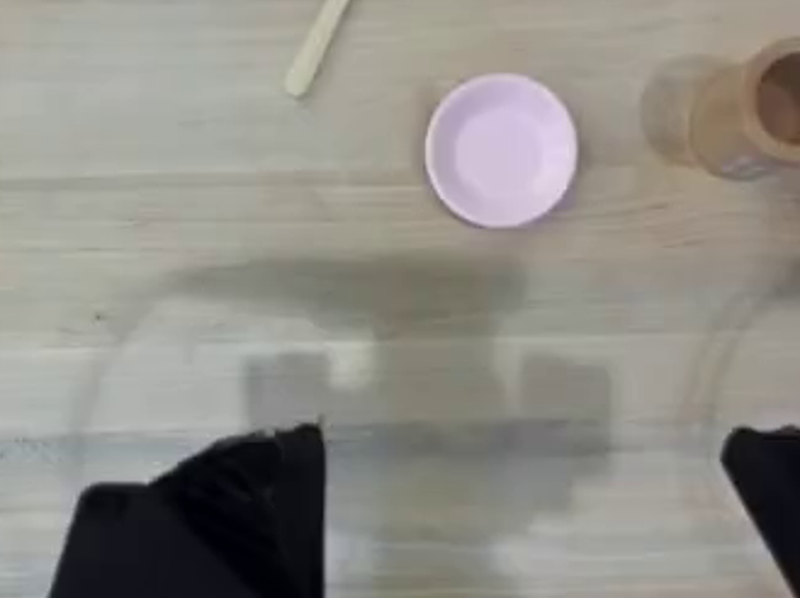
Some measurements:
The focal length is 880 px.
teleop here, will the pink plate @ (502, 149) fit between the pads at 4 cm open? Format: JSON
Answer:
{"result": false}
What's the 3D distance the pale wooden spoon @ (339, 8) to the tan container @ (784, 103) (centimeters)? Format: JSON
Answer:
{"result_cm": 23.4}
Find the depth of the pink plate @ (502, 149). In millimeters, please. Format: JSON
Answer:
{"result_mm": 466}
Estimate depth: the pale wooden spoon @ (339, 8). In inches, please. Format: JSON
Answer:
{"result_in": 18.4}
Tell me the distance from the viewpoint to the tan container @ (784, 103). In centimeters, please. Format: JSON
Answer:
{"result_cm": 45.1}
